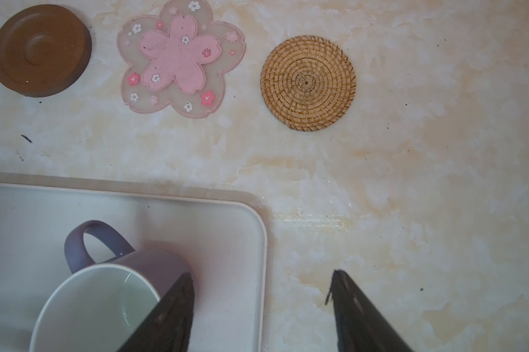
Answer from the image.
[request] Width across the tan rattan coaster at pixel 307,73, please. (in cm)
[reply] About 10.7cm.
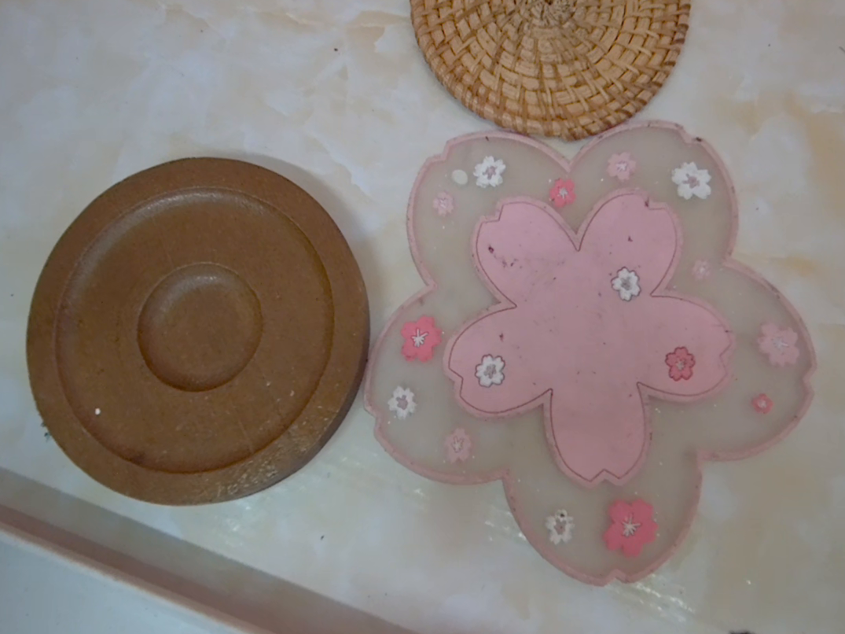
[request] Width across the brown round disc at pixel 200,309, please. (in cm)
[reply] About 11.1cm.
